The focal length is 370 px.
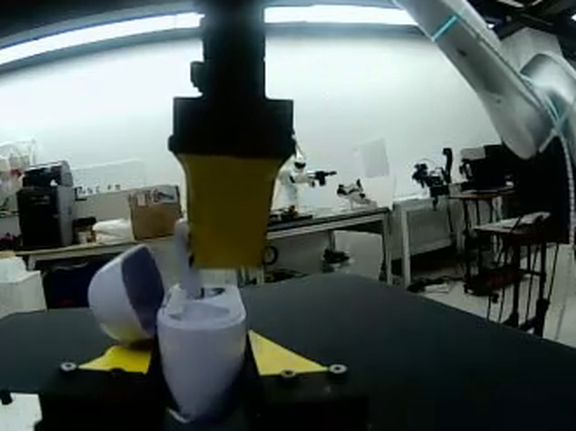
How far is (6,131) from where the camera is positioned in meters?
2.607

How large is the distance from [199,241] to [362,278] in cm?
58.2

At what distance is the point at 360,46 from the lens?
3.451 m

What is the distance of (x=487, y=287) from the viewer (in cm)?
246.8

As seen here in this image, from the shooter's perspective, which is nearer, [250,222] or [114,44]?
[250,222]

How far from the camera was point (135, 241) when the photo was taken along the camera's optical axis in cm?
230.8

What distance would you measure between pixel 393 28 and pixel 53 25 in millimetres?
3395

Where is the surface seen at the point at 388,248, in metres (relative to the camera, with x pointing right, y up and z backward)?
(0.725, -0.238, -2.573)

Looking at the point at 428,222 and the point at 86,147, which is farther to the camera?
the point at 428,222

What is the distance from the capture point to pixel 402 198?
10.216 ft

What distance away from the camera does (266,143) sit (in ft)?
0.267

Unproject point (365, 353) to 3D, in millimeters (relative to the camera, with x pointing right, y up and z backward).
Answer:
(82, -137, -347)

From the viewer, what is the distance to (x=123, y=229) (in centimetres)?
232.8

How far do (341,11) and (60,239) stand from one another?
3.115 m

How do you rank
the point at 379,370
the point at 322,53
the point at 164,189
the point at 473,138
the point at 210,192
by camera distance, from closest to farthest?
1. the point at 210,192
2. the point at 379,370
3. the point at 164,189
4. the point at 322,53
5. the point at 473,138

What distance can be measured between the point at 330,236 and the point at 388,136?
3.667ft

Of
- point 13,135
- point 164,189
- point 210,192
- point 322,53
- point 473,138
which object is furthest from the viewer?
point 473,138

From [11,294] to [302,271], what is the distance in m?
2.273

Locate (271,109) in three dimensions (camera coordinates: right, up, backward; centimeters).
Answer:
(-0.3, 2.4, -8.1)

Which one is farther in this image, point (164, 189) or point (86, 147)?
point (86, 147)

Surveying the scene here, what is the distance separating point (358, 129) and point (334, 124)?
24.8 centimetres

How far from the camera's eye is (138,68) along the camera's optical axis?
9.610ft

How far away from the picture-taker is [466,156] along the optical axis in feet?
11.826
